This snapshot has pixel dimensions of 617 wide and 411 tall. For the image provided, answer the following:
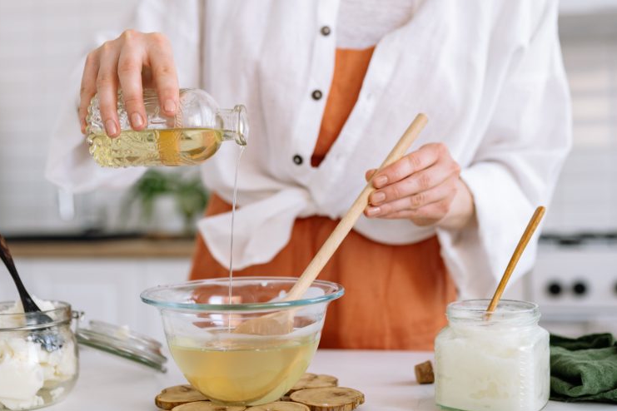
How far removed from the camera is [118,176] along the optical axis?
1266mm

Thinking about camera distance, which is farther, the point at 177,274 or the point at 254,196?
the point at 177,274

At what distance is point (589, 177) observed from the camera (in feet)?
9.27

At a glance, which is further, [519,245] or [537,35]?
[537,35]

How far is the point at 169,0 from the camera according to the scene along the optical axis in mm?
1313

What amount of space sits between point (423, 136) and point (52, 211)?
7.52ft

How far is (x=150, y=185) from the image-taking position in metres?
2.86

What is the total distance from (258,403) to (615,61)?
2.43 metres

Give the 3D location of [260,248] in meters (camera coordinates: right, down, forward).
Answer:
(-0.08, 0.07, 1.28)

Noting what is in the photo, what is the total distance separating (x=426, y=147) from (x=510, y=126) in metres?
0.33

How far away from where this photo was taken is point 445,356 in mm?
795

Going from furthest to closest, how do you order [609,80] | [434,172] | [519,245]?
1. [609,80]
2. [434,172]
3. [519,245]

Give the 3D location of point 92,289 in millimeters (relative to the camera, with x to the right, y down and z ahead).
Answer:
(-707, 273, 2527)

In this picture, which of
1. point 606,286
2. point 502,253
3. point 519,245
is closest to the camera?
point 519,245

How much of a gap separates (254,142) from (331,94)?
16 centimetres

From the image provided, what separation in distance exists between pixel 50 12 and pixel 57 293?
1.27 m

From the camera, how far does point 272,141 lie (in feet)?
4.17

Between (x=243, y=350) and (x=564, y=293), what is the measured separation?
1.78m

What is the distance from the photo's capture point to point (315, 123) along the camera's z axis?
1241 millimetres

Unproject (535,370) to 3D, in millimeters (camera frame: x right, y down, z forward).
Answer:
(229, 166, 772)

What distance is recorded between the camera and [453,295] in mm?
1354

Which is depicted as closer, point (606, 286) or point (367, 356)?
point (367, 356)

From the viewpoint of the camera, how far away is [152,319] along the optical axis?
7.98ft
